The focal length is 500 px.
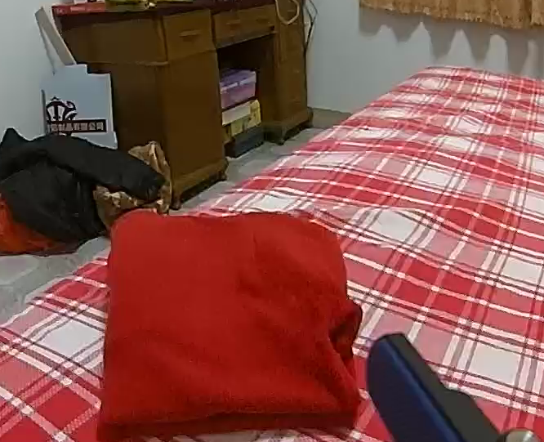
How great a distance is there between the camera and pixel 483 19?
1989mm

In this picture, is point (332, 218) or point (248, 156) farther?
point (248, 156)

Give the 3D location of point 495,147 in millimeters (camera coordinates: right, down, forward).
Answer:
(396, -119, 809)

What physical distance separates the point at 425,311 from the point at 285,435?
0.609 ft

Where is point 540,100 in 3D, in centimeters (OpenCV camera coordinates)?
(68.8, -27.8, 110.2)

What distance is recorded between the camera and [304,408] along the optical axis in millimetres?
327

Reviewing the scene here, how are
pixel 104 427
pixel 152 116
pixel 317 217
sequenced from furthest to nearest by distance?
1. pixel 152 116
2. pixel 317 217
3. pixel 104 427

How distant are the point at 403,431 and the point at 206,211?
21.69 inches

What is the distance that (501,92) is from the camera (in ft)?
3.788

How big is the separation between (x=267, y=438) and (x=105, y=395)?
0.117 meters

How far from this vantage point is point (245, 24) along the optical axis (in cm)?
201.7

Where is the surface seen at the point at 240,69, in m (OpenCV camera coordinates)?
(-0.135, -0.724, 2.325)

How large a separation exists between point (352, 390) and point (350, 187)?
1.190ft

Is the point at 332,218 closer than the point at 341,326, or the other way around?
the point at 341,326

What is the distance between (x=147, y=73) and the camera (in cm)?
171.8

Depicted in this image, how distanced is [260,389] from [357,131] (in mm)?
639

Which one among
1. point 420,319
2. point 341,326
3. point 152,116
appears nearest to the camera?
point 341,326

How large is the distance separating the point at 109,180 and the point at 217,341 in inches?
54.48

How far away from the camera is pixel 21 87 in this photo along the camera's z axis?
176.7cm

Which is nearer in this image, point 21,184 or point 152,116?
point 21,184

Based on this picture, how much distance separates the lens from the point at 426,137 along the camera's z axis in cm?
84.0

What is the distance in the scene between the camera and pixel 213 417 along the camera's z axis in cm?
33.2

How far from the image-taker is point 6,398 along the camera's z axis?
1.070 ft
